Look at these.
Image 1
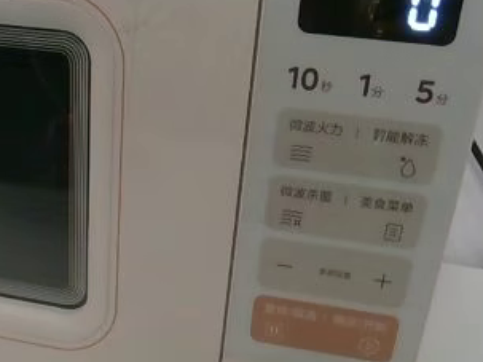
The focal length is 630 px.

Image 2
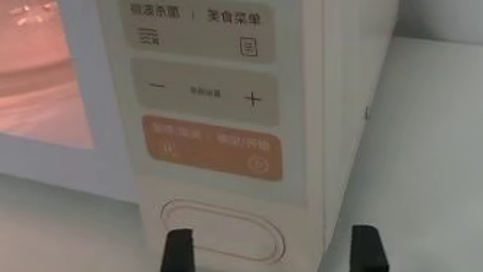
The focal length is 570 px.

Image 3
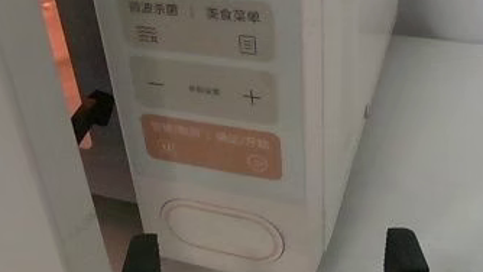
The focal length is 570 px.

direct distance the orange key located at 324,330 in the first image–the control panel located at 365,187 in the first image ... 7 cm.
